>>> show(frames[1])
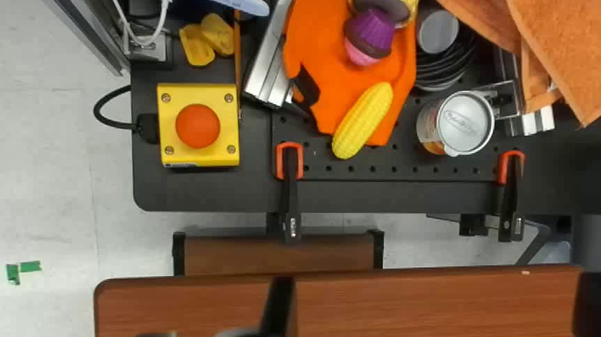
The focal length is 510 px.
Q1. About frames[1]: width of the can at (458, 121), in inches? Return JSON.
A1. {"result_in": 3.3}

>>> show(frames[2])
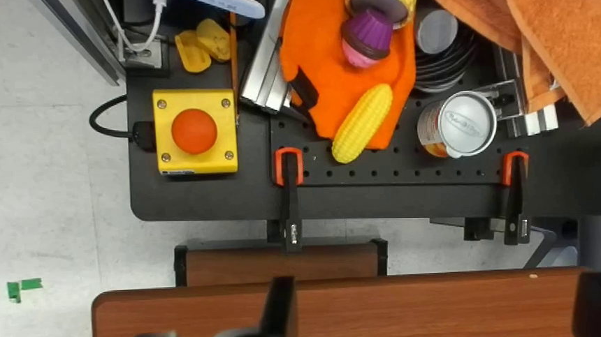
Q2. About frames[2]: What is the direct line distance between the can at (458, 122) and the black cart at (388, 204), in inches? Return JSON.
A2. {"result_in": 4.7}

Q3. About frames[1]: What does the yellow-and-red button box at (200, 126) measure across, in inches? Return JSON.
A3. {"result_in": 3.0}

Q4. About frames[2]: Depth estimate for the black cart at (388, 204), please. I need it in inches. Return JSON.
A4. {"result_in": 23.2}

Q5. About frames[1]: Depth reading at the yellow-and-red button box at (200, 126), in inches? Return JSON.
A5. {"result_in": 19.1}

